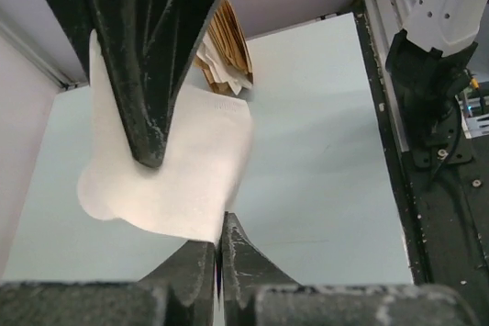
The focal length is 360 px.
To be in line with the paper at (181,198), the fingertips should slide 14 mm left.
